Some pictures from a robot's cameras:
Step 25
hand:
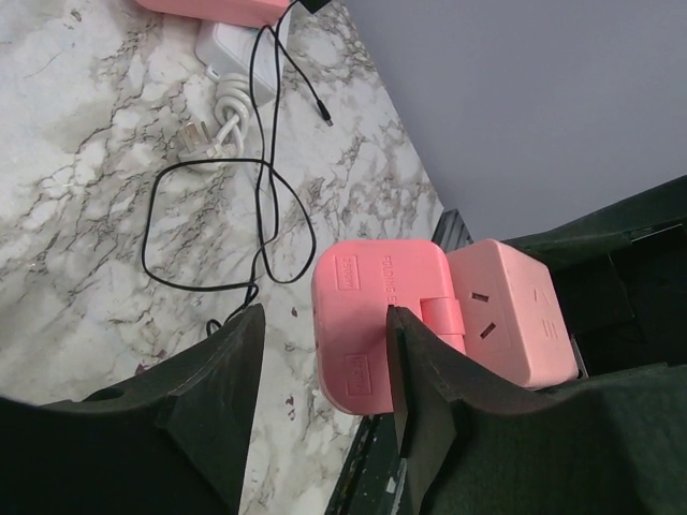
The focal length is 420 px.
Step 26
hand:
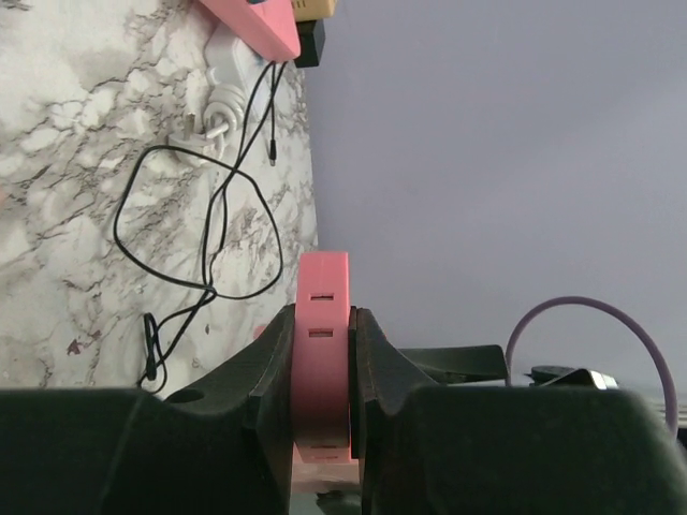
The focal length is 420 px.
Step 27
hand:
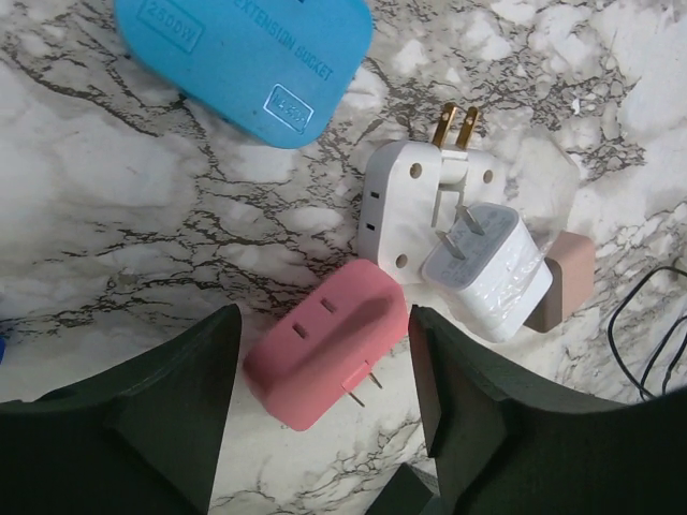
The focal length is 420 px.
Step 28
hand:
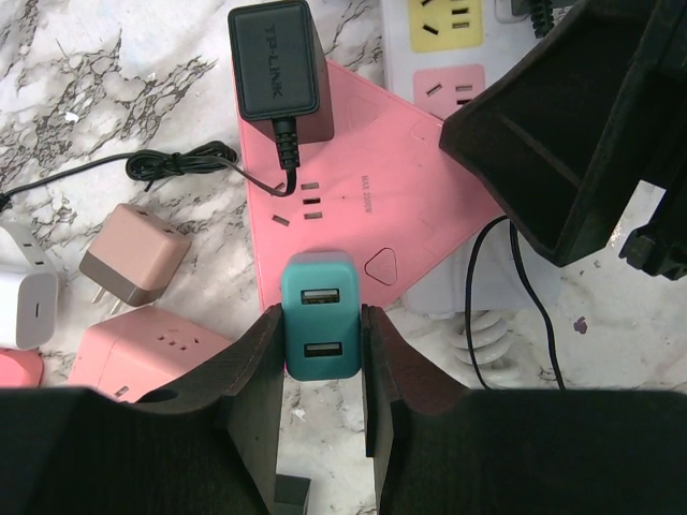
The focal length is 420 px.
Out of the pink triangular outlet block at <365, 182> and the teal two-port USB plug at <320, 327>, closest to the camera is the teal two-port USB plug.
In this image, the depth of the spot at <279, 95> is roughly 13.4cm.
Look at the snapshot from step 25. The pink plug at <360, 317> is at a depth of 15.7cm.
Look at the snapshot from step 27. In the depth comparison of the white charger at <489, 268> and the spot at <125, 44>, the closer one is the spot at <125, 44>.
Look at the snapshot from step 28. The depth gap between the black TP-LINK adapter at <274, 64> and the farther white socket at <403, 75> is 6.9cm.
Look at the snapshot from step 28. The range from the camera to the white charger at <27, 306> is 22.1cm.
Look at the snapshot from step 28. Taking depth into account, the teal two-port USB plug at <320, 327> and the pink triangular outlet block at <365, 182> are 7.1cm apart.
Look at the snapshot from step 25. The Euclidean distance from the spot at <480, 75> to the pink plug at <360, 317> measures 62.2cm.
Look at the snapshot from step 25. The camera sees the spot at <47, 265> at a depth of 23.6cm.
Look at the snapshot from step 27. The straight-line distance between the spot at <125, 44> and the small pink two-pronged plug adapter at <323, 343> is 10.8cm.
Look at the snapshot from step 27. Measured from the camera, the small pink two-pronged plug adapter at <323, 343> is 15.2cm away.
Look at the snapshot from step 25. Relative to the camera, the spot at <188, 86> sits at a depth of 35.2cm.
